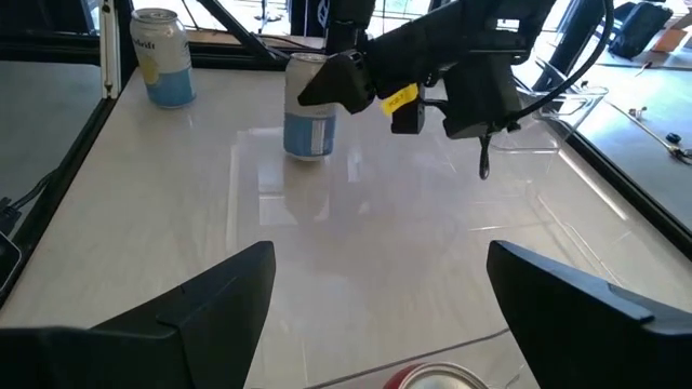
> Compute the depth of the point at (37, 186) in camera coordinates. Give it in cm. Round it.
37
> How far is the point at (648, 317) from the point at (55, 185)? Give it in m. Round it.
0.50
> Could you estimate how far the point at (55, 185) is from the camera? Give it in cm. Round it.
38
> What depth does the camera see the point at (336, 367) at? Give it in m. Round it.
0.29
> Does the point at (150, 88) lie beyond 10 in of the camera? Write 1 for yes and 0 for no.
1
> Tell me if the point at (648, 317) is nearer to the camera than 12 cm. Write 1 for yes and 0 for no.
1
